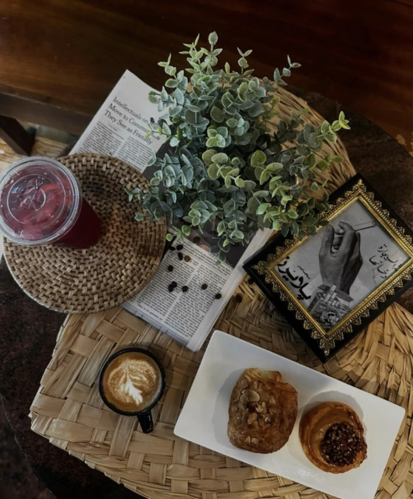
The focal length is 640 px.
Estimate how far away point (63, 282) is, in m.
0.880
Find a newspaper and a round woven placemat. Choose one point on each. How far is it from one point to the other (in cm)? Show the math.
Newspaper: pixel (199, 262), depth ≈ 92.2 cm
Round woven placemat: pixel (100, 260), depth ≈ 88.7 cm
Difference in the image plane ≈ 13.6 cm
Depth difference = 92.2 - 88.7 = 3.5 cm
Total distance = √(difference in the image plane² + depth difference²) = √(13.6² + 3.5²) = 14.0 cm
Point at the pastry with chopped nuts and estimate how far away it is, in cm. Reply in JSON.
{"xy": [261, 411], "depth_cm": 84.0}
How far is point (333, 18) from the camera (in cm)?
105.9
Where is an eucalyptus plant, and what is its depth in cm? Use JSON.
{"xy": [234, 152], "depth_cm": 72.6}
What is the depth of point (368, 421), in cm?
87.5
